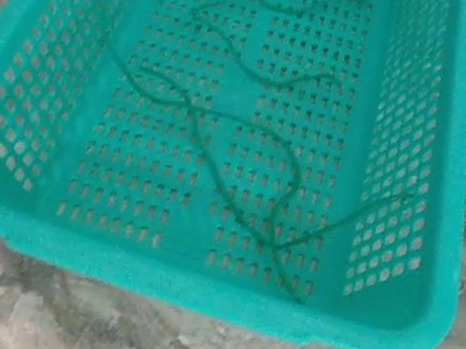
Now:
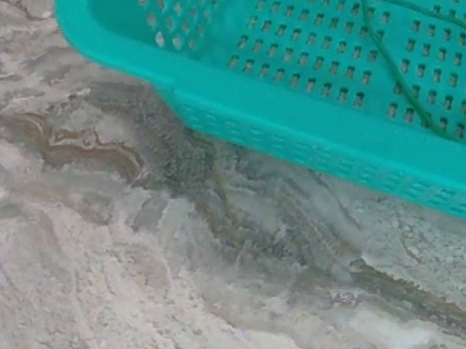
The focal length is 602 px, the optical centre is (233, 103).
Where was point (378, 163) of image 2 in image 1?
[159, 298]
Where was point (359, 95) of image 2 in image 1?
[187, 195]
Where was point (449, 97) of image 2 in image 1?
[260, 195]
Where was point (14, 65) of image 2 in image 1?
out of view
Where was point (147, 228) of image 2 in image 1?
[0, 321]
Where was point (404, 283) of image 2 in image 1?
out of view
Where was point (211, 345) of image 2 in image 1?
out of view
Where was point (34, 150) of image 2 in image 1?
out of view
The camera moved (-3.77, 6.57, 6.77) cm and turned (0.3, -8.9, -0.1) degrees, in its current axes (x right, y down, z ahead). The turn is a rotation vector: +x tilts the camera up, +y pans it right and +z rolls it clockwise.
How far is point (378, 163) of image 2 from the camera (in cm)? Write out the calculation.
Same point in image 1: (159, 298)
Lens distortion: small
Without the rotation = (159, 298) rotated by (-0.3, 8.9, 0.1) degrees = (253, 300)
Disparity in y = 300 - 163 = 137 px
Pixels from centre = 300 - 103 = 197 px
Depth = (focal length * move down - pixels from centre * move ahead) / disparity = (602 * 6.57 - 197 * 6.77) / 137 = (3955.14 - 1333.69) / 137 = 2621.45 / 137 = 19.1 cm
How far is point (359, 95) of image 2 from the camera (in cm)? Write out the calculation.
Same point in image 1: (187, 195)
Lens distortion: small
Without the rotation = (187, 195) rotated by (-0.3, 8.9, 0.1) degrees = (281, 198)
Disparity in y = 198 - 95 = 103 px
Pixels from centre = 198 - 103 = 95 px
Depth = (focal length * move down - pixels from centre * move ahead) / disparity = (602 * 6.57 - 95 * 6.77) / 103 = (3955.14 - 643.15) / 103 = 3311.99 / 103 = 32.2 cm
